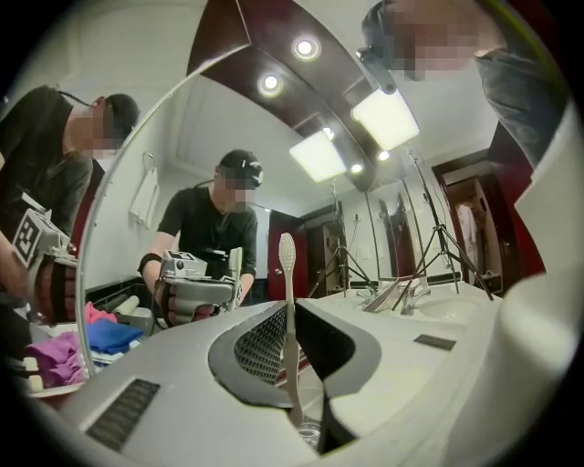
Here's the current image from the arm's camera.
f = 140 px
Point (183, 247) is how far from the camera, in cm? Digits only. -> 59.0
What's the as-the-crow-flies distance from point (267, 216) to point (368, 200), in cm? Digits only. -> 139.2
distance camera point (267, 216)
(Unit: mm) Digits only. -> 2013
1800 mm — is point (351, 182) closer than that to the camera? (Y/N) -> Y
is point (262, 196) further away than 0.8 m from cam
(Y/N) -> Y
